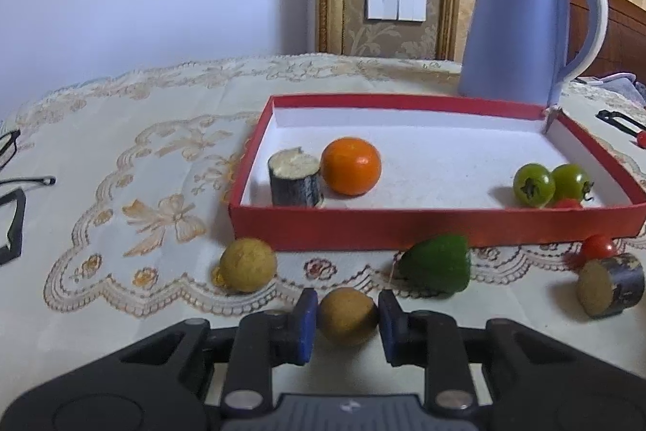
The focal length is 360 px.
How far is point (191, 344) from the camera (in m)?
0.08
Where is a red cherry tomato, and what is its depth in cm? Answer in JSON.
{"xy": [599, 247], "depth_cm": 19.1}
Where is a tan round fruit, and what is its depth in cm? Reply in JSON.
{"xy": [348, 317], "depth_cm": 13.6}
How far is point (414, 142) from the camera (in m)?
0.33
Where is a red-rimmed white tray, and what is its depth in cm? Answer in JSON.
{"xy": [452, 153], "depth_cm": 31.6}
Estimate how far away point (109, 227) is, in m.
0.22
